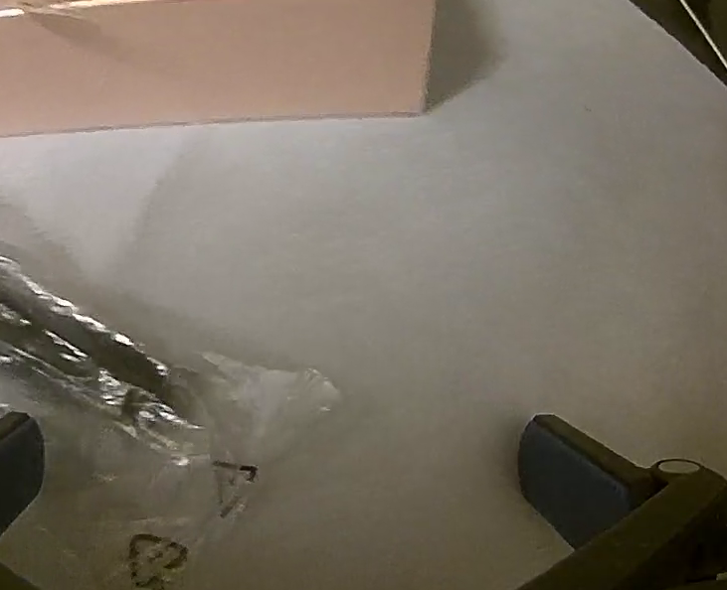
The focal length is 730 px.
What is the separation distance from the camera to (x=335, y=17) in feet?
0.66

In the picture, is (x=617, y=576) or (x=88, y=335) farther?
(x=88, y=335)

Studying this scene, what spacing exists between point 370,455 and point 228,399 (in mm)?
36

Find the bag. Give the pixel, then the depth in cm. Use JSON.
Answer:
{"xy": [29, 341], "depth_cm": 17.3}

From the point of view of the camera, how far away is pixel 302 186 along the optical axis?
0.21m

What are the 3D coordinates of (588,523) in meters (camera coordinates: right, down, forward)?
(0.037, 0.037, 0.114)

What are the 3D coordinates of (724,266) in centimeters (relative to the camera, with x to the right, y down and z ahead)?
(10.3, -0.7, 19.3)

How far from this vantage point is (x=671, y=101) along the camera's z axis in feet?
0.77

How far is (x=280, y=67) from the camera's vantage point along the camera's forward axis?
21.3cm

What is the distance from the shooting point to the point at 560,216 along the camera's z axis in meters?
0.21

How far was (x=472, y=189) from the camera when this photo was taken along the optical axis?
0.21 m

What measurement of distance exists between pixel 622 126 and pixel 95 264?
0.554ft

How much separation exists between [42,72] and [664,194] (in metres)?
0.19

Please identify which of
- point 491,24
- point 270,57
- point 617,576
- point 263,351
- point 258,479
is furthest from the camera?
point 491,24

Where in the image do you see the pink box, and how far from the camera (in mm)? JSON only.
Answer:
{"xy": [128, 53], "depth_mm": 202}

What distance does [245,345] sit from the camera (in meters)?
0.18

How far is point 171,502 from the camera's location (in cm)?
15.6

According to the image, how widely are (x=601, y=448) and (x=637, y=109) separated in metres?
0.15

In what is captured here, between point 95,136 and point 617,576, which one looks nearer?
point 617,576
